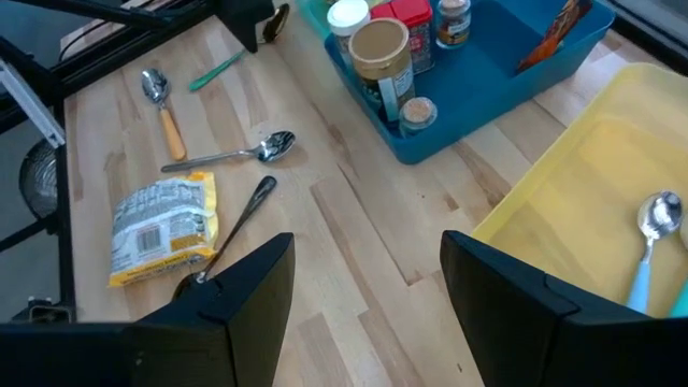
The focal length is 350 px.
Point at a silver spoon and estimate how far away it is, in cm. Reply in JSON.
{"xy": [660, 213], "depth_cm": 30.0}
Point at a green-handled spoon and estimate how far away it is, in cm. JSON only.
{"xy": [195, 86], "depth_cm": 53.8}
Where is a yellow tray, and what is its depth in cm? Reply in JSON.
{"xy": [560, 224], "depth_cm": 33.2}
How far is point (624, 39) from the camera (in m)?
0.40
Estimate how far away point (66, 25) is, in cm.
70.5
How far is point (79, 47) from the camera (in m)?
0.67
